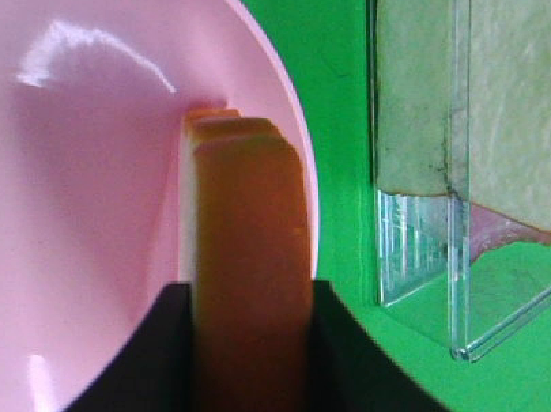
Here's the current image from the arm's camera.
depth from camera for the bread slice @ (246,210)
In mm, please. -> ~96 millimetres
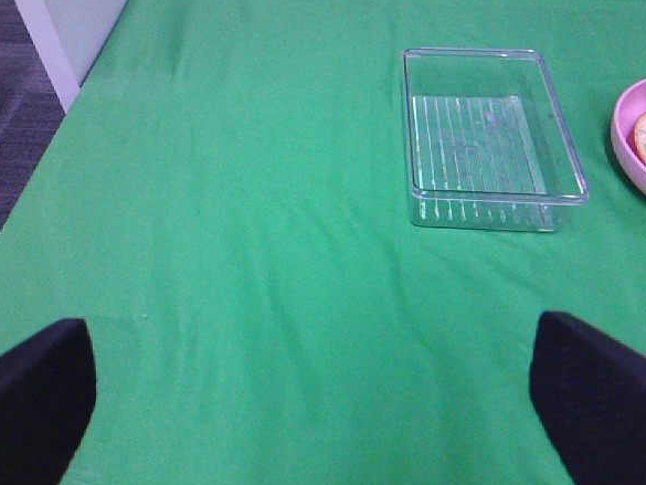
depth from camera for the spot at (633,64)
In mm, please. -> ~595 millimetres
